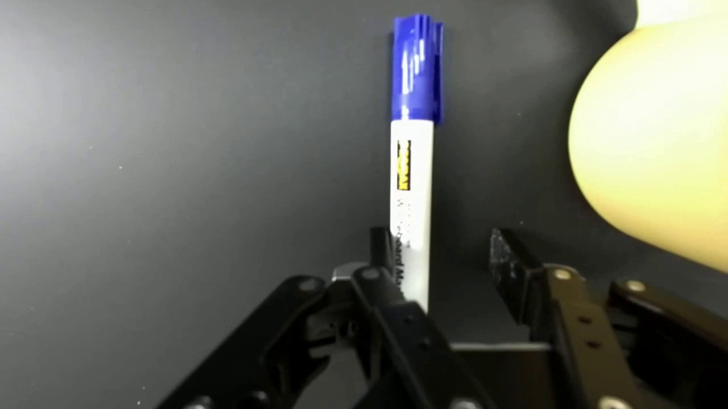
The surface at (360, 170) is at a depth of 16.7 cm.
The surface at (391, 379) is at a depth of 8.6 cm.
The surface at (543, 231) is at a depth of 17.0 cm.
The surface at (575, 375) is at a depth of 7.7 cm.
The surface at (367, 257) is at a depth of 17.2 cm.
